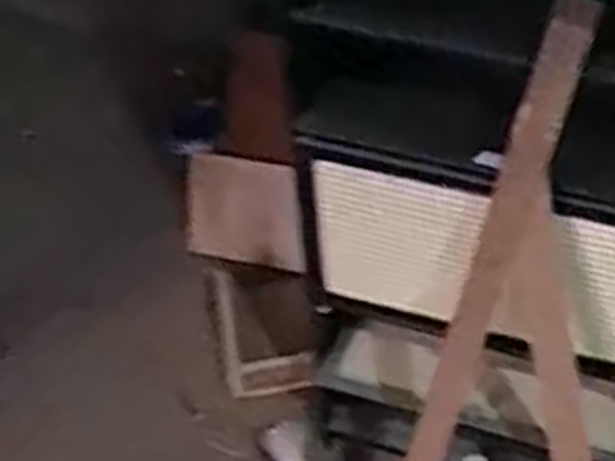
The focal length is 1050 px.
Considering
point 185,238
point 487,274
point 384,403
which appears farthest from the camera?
point 185,238

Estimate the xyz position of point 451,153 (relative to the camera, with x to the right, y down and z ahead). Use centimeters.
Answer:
(22.3, -11.8, 161.3)

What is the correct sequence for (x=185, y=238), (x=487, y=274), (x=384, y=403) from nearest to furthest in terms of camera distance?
(x=487, y=274)
(x=384, y=403)
(x=185, y=238)

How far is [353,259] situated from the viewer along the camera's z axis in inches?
69.46

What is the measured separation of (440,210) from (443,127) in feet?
0.47

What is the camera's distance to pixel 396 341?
1.83 meters

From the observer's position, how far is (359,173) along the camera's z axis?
5.321 ft

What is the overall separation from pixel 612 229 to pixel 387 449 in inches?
28.42

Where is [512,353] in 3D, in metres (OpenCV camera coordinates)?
(0.307, 0.184, 1.541)

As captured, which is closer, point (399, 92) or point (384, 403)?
point (399, 92)

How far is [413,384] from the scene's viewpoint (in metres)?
1.87

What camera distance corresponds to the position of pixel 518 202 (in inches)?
54.78

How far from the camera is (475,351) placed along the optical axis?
1536mm

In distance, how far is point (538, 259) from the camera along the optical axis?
57.16 inches

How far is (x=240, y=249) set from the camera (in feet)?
7.67

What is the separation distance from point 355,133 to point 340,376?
1.651 ft

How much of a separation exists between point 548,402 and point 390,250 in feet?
1.20

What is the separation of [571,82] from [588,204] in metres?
0.19

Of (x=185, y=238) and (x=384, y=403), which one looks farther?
(x=185, y=238)

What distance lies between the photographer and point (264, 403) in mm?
2106

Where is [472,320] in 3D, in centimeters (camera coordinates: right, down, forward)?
(23.9, 13.0, 150.3)

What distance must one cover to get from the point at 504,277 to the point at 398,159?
0.845 ft
